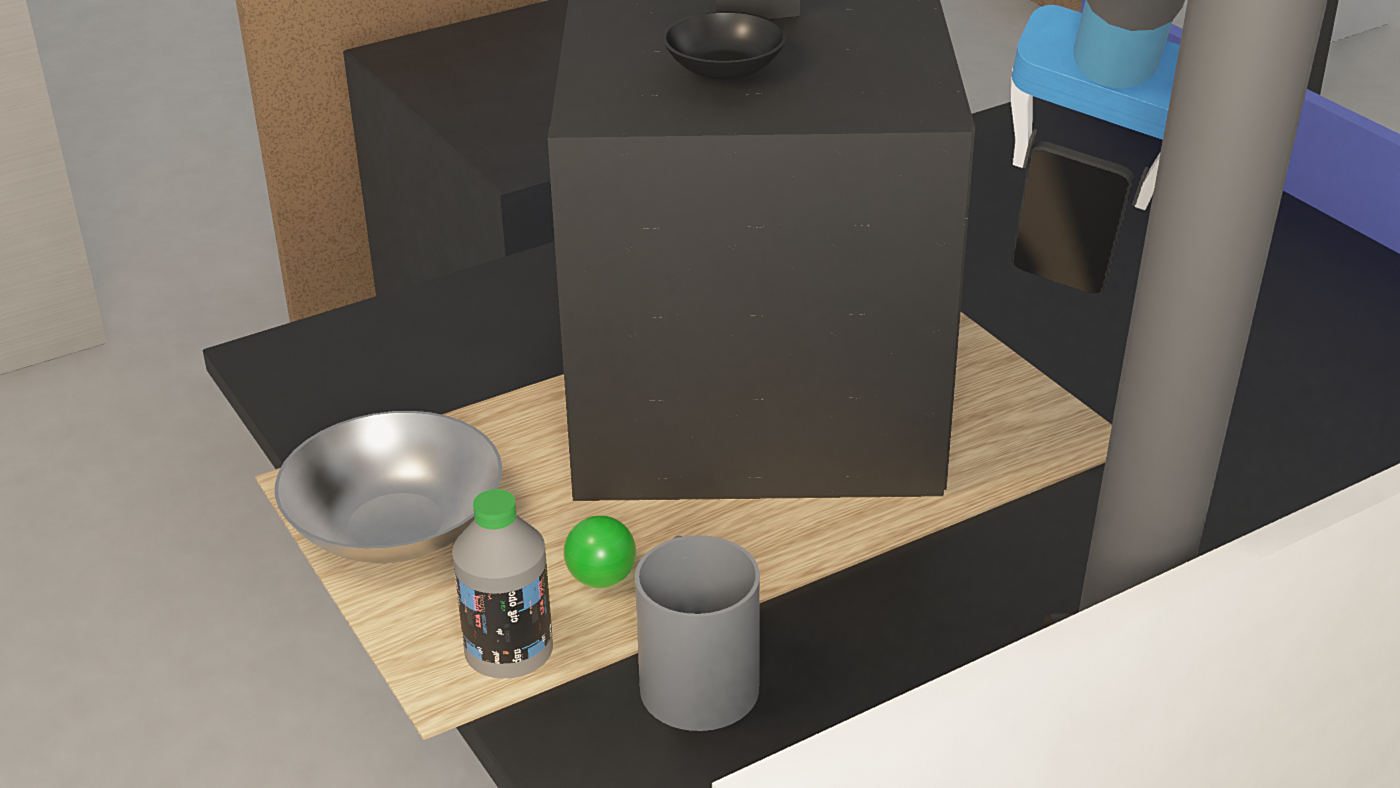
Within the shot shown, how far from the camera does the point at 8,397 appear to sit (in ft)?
10.367

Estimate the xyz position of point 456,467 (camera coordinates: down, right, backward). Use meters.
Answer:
(0.061, -0.203, -1.533)

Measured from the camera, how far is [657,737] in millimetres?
1307

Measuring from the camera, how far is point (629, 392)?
1465 mm

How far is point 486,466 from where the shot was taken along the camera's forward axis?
1507mm

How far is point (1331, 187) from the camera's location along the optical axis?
1893 millimetres

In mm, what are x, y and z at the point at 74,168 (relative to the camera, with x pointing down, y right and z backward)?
(-473, -1312, -3851)

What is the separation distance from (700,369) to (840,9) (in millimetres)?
328

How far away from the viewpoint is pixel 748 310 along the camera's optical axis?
4.661ft

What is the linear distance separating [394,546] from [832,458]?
362 millimetres

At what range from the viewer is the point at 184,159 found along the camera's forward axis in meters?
3.878

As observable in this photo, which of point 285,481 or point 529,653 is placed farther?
point 285,481

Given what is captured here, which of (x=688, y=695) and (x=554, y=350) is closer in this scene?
(x=688, y=695)

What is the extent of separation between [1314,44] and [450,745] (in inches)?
72.29

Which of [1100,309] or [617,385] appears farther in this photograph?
[1100,309]

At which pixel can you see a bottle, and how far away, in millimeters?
(502,590), 1306 millimeters

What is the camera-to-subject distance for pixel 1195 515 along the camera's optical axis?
3.469 ft

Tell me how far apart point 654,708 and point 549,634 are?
0.336 ft

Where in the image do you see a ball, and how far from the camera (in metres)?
(599, 551), 1.400 metres
